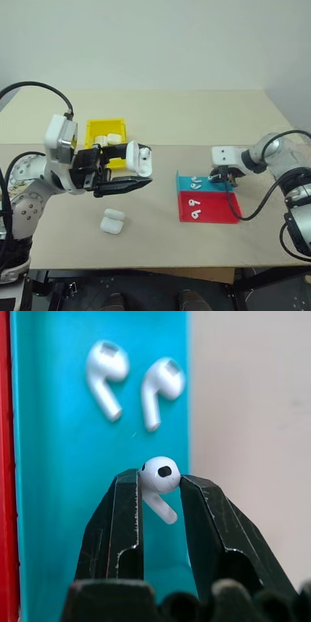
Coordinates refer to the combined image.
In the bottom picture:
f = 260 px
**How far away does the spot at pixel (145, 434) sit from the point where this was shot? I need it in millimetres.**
Around 140 mm.

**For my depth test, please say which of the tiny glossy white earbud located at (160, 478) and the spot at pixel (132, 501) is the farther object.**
I think the tiny glossy white earbud located at (160, 478).

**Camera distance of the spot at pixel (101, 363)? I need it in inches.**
Estimated at 5.0 in.

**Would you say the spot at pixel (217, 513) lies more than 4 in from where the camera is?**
No

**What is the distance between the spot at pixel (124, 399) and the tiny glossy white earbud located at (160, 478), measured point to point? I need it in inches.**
Just about 2.3 in.

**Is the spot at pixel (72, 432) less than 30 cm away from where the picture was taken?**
Yes

